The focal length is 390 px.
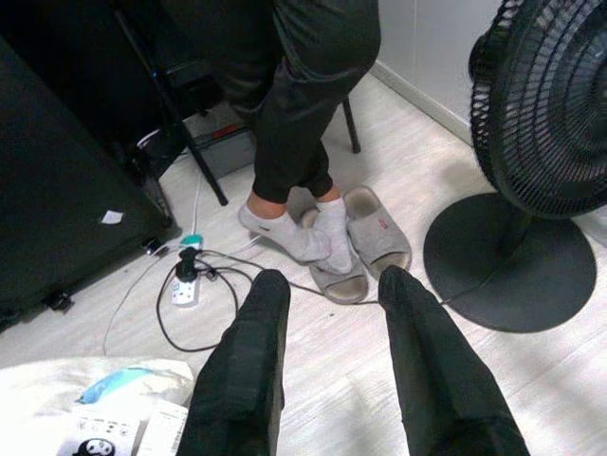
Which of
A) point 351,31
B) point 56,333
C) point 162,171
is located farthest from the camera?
point 162,171

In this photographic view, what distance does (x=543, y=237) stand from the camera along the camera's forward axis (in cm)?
77.7

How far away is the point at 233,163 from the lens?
3.514 ft

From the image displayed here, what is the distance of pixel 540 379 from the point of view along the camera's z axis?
26.05 inches

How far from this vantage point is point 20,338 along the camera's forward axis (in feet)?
3.082

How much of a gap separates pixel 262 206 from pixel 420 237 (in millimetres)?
358

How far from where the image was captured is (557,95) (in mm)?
393

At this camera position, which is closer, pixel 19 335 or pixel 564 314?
pixel 564 314

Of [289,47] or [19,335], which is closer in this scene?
[289,47]

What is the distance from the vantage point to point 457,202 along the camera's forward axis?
0.867m

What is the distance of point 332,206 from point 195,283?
364 millimetres

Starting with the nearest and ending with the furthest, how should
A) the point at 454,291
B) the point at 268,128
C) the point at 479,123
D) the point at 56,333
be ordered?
the point at 479,123
the point at 268,128
the point at 454,291
the point at 56,333

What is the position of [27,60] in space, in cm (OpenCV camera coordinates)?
(-43.9, -26.3, 60.9)

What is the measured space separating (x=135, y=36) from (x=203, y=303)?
58.2 cm

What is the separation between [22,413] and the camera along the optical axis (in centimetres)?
37.4

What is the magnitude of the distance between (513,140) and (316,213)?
55.9cm

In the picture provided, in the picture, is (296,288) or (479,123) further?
(296,288)

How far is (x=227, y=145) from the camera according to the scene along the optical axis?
1002 millimetres

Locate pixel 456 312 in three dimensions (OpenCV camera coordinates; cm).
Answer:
(29.2, 16.4, 75.4)

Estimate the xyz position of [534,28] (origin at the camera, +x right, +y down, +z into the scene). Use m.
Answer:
(0.205, -0.178, 0.348)

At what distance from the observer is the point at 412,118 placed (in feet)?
3.456

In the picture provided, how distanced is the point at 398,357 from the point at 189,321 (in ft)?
2.800

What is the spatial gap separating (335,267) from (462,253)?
26.3 cm
